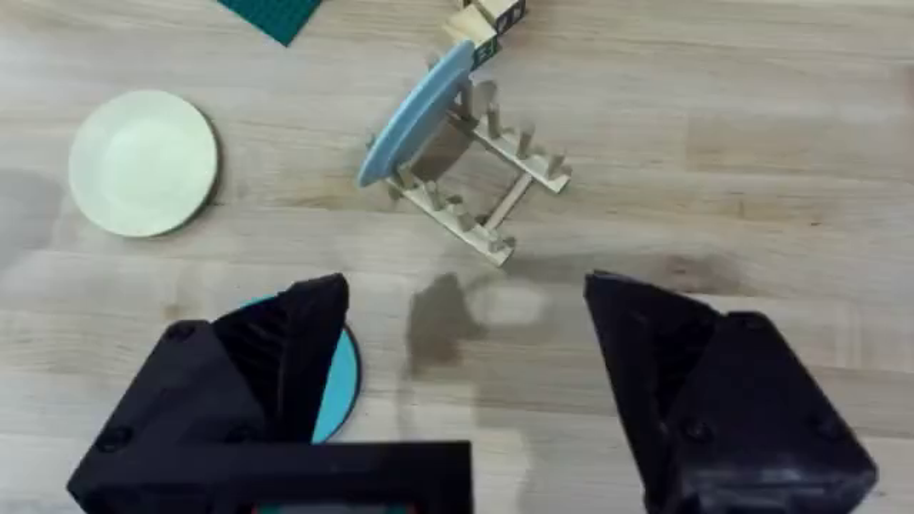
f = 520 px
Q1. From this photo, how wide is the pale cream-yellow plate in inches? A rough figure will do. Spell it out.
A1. Five inches.

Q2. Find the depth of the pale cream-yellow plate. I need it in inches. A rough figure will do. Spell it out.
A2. Sixteen inches.

